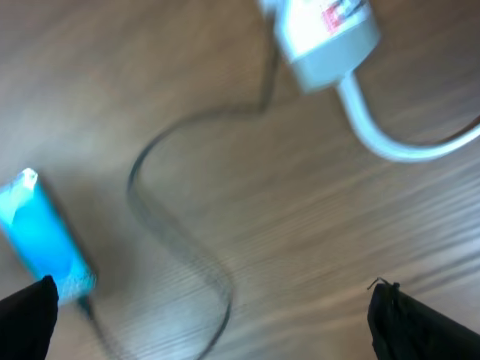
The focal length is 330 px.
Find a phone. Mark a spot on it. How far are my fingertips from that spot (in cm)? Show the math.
Where the fingertips would meet: pixel (213, 298), depth ~ 9.5 cm
Phone: pixel (24, 213), depth ~ 36.2 cm
Forward = object depth - fingertip depth = 36.2 - 9.5 = 26.7 cm
Right of the fingertips ~ -21.2 cm
Down from the fingertips ~ 0.4 cm
Distance = sqrt(forward**2 + right**2 + down**2) = sqrt(26.7**2 + (-21.2)**2 + 0.4**2) = 34.1 cm
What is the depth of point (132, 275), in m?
0.369
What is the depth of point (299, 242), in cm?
33.4
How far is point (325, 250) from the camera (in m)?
0.332
